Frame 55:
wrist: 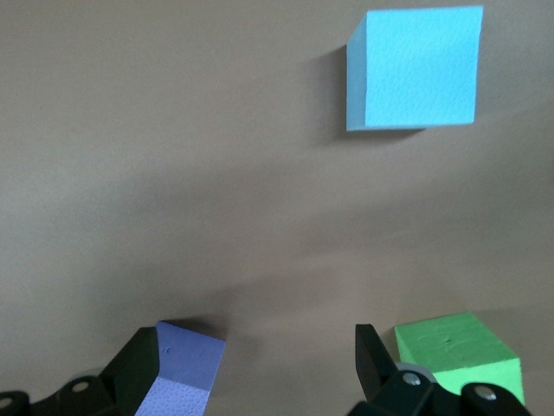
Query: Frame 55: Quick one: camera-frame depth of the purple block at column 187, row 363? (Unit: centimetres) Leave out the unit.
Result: 24.4
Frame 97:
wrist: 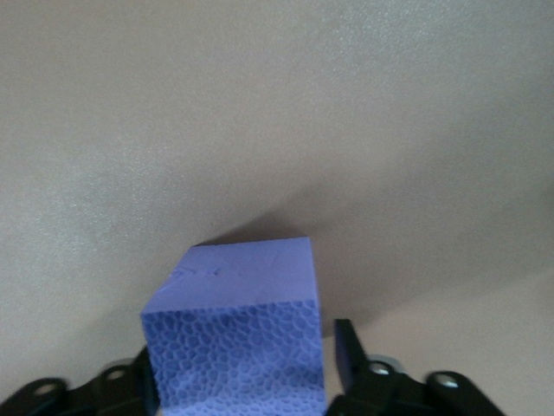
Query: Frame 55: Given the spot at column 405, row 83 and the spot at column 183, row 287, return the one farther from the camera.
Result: spot at column 183, row 287
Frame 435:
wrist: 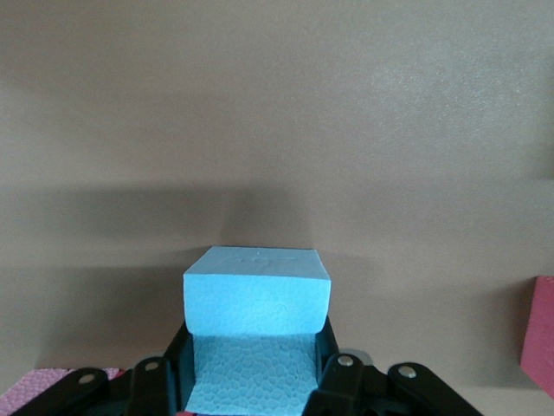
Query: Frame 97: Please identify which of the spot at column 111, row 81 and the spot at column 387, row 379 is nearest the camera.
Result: spot at column 387, row 379
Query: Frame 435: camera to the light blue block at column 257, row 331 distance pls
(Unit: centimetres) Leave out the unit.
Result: 13.4
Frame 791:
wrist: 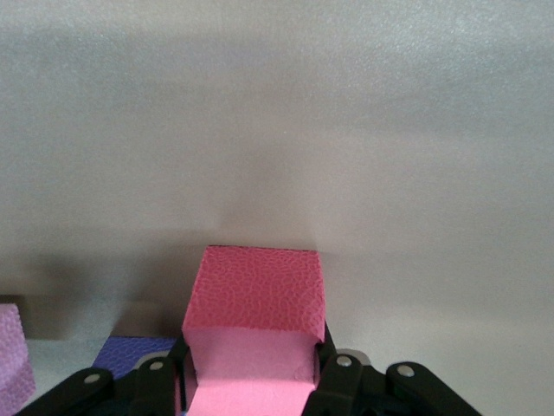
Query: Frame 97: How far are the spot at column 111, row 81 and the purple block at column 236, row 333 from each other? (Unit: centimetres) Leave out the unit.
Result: 12.1
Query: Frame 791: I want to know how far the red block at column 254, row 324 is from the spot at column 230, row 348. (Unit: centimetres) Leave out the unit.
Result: 1.4
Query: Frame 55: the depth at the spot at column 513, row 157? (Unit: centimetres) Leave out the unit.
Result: 24.3
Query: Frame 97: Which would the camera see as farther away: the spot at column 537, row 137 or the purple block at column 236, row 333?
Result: spot at column 537, row 137
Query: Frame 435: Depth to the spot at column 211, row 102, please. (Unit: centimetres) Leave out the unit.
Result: 18.2
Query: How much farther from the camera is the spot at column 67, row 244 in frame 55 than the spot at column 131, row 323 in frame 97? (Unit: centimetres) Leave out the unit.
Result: 8.8
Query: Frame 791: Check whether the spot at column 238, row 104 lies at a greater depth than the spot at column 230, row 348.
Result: Yes
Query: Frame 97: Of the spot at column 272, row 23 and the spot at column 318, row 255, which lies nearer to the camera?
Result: spot at column 272, row 23
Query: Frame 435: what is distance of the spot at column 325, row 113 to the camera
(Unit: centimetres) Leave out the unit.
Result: 18.0
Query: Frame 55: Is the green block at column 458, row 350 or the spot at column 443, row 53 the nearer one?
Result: spot at column 443, row 53
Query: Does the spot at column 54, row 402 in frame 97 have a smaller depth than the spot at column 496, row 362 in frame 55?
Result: Yes
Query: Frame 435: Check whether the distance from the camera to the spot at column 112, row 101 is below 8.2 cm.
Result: No
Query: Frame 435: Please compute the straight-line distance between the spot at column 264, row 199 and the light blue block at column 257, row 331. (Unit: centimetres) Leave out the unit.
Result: 7.8
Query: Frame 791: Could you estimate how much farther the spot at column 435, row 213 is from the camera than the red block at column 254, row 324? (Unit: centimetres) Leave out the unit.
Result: 4.8
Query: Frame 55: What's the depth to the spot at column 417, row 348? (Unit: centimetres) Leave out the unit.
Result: 24.7
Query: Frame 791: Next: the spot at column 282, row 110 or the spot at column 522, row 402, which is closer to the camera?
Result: spot at column 282, row 110
